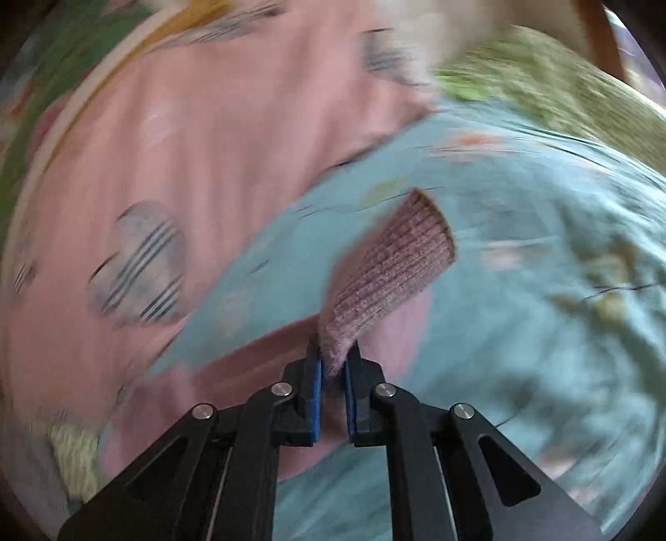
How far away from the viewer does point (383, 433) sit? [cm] about 6.7 cm
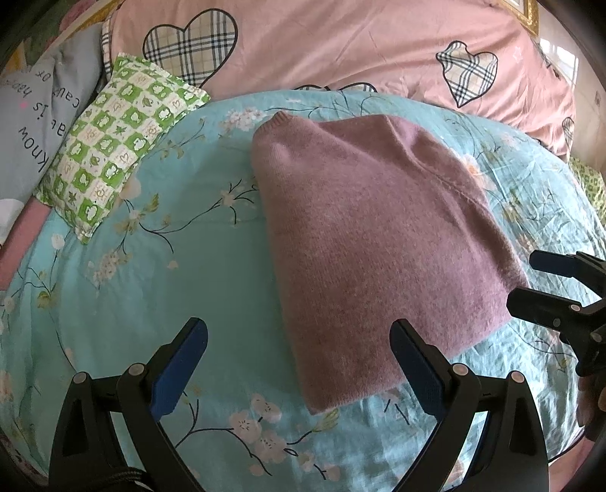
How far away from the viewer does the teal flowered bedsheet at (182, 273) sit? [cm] about 22.1 cm
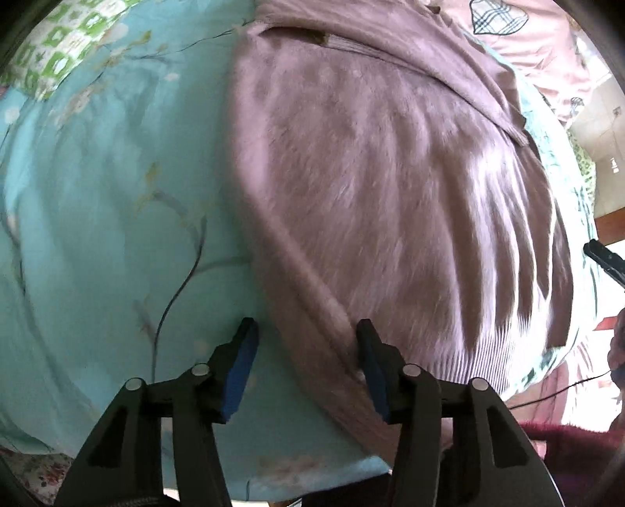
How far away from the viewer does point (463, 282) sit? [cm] about 13.7 cm
